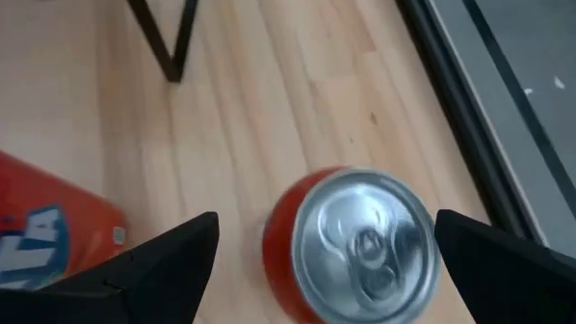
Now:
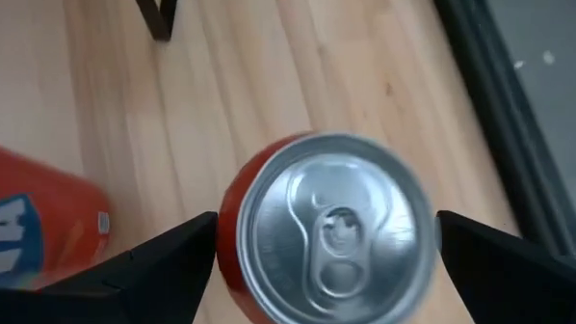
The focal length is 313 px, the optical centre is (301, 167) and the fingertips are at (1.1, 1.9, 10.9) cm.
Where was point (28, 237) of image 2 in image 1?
[60, 239]
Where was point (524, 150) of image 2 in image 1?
[499, 162]
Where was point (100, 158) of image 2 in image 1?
[118, 180]
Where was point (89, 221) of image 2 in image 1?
[106, 232]
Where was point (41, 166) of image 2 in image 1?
[70, 185]
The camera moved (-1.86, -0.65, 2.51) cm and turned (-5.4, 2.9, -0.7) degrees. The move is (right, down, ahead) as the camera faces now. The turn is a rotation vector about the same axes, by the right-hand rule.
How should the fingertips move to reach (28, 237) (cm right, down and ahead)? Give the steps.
Match in image 1: (60, 239)
Lens distortion: small
Corrected for the turn = (60, 239) rotated by (5.4, -2.9, 0.7) degrees = (37, 208)
Disparity in y = 208 − 237 = -29 px
Pixels from centre = 208 − 167 = 41 px
Depth = (focal length × move down − pixels from centre × move ahead) / disparity = (313 × (-0.65) − 41 × 2.51) / (-29) = (-203.45 − 102.91) / (-29) = -306.36 / (-29) = 10.6 cm
Right of the camera ≈ -9.4 cm
Down from the camera ≈ 2.4 cm
Offset = (right, down, depth) − fingertips = (-9.4, 2.4, 10.6) − (1.1, 1.9, 10.9) = (-10.5, 0.5, -0.3) cm
Would closing now pinch that exact spot? no
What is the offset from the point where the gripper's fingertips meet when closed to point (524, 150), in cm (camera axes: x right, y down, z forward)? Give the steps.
Match in image 1: (499, 162)
Lens distortion: small
Corrected for the turn = (499, 162) rotated by (5.4, -2.9, 0.7) degrees = (479, 135)
Disparity in x = 479 − 524 = -45 px
Pixels from centre = 479 − 301 = 178 px
Depth = (focal length × move right − pixels from centre × move ahead) / disparity = (313 × (-1.86) − 178 × 2.51) / (-45) = (-582.18 − 446.78) / (-45) = -1028.96 / (-45) = 22.9 cm
Right of the camera ≈ 16.5 cm
Down from the camera ≈ -1.2 cm
Offset = (right, down, depth) − fingertips = (16.5, -1.2, 22.9) − (1.1, 1.9, 10.9) = (15.4, -3.1, 12.0) cm
Would closing now pinch that exact spot? no
